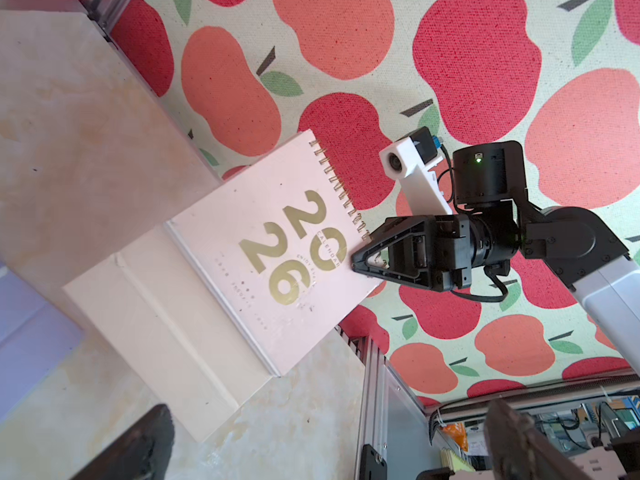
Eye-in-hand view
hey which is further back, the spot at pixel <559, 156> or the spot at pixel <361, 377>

The spot at pixel <361, 377>

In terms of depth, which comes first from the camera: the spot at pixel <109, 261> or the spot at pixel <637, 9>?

The spot at pixel <109, 261>

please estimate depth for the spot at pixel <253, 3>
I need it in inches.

About 16.8 inches

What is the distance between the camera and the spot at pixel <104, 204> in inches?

About 13.0 inches

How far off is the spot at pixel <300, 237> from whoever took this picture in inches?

About 9.8 inches

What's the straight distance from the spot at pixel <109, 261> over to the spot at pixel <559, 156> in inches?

About 21.6 inches

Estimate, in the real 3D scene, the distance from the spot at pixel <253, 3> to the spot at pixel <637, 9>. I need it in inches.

About 18.2 inches

